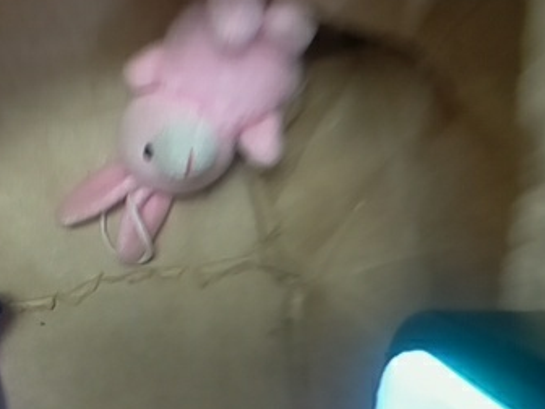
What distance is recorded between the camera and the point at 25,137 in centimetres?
16.9

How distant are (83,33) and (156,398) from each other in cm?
12.5

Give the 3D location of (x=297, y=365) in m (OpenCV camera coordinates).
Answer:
(0.009, 0.055, 0.190)

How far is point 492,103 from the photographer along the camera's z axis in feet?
0.39

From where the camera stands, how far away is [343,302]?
19.3cm

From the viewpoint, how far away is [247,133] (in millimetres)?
156

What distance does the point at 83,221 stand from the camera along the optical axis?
0.17m

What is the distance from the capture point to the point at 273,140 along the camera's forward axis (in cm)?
15.8

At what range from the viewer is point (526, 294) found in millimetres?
105

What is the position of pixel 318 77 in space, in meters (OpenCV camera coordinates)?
(0.016, -0.042, 0.183)

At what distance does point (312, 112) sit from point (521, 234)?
93 mm

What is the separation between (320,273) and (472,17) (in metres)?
0.10

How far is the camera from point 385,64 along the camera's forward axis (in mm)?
186

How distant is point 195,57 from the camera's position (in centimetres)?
14.6

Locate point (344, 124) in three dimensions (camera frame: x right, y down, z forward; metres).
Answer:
(0.024, -0.027, 0.189)

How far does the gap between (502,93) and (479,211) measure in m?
0.09

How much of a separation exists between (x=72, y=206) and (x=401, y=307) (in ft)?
0.39

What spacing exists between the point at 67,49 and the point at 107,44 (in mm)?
14
